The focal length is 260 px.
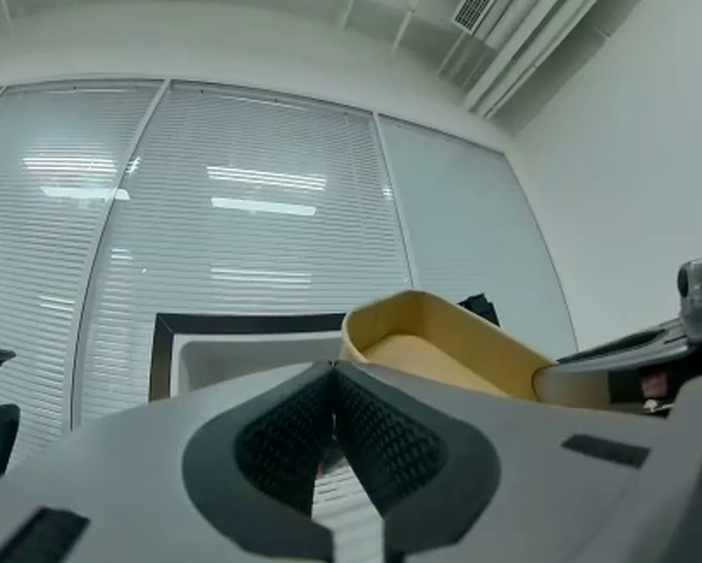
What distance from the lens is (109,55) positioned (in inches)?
28.13

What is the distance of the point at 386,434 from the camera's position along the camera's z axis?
8.4 cm

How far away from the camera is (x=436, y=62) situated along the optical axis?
1816mm

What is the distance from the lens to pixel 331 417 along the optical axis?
113 millimetres

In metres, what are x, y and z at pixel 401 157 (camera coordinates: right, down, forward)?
(0.266, -0.614, 1.200)

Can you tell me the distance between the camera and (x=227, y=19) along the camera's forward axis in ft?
3.608

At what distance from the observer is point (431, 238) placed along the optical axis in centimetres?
109.1

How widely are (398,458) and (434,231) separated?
1123mm

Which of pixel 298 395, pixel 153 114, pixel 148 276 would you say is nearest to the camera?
pixel 298 395

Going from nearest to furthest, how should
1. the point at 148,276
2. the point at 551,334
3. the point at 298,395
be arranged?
1. the point at 298,395
2. the point at 148,276
3. the point at 551,334

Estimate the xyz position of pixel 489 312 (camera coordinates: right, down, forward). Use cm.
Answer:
(20.4, 5.0, 37.0)

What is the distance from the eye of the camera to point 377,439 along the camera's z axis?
0.289 feet

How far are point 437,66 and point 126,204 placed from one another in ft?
8.429

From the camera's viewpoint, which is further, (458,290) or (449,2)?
(449,2)

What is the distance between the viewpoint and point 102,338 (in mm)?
569

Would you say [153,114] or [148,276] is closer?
[148,276]

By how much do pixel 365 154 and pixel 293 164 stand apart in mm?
368

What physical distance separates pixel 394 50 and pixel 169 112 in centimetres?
174.1

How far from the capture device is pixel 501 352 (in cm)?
18.1

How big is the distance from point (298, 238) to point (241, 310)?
1.018 feet

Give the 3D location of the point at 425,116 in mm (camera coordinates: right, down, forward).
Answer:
(493, -1012, 1395)

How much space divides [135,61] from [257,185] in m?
1.085

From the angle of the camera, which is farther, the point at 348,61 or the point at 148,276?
the point at 348,61
